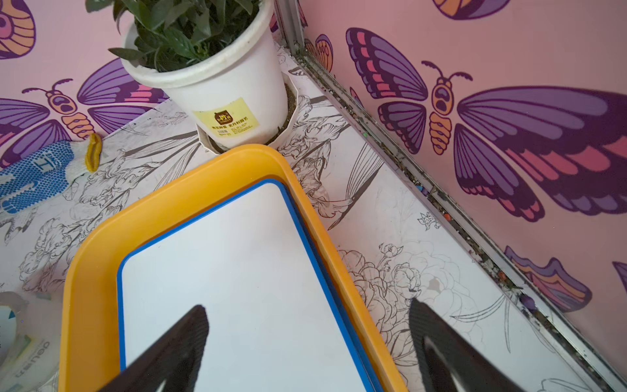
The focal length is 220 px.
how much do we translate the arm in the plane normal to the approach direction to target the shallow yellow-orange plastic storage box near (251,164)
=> Left: 66 mm, up: 2 mm
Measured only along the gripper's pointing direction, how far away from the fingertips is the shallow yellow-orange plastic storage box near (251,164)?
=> ~176 mm
